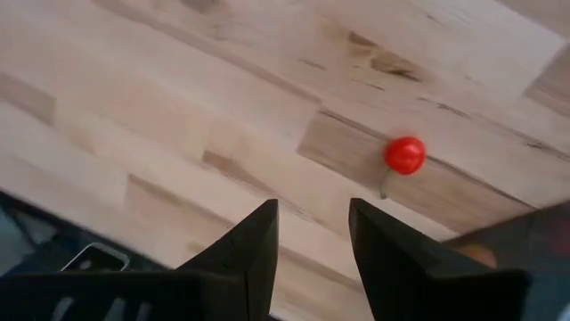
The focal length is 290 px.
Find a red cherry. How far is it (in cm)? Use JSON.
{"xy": [404, 152], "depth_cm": 17.9}
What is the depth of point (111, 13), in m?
0.185
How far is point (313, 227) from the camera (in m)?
0.236
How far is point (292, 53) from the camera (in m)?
0.175
